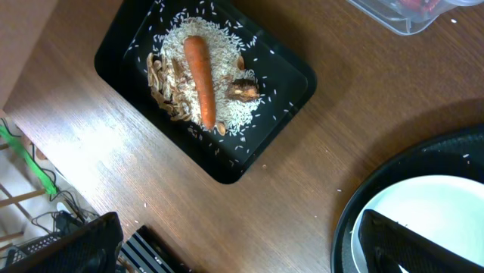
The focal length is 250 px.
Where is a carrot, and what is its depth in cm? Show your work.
Pixel: (195, 48)
Edges: (192, 35), (214, 123)
Size in the image = sqrt((214 - 192)^2 + (123 - 35)^2) = 91 px
True size: about 11.8 cm
Depth = focal length * true size / size in the image = 250 * 11.8 / 91 = 32.4 cm
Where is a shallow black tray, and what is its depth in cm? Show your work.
Pixel: (128, 42)
Edges: (153, 122), (246, 16)
Size in the image = sqrt((246 - 153)^2 + (122 - 16)^2) = 141 px
True size: about 19.6 cm
Depth = focal length * true size / size in the image = 250 * 19.6 / 141 = 34.8 cm
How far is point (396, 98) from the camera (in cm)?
29.9
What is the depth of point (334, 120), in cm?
32.1
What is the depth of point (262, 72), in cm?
33.1
